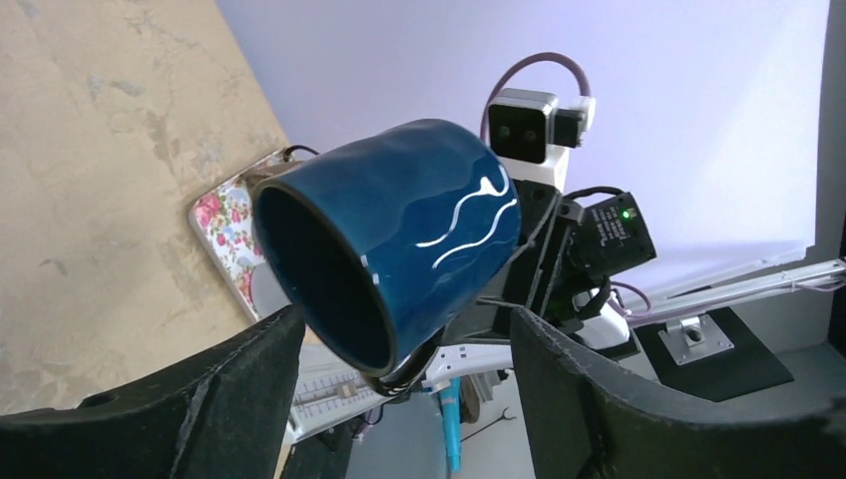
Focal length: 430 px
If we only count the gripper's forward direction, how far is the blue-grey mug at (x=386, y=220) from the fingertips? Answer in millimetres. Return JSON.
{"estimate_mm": 18}

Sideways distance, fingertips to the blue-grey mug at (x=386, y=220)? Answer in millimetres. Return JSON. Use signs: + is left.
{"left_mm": 6}

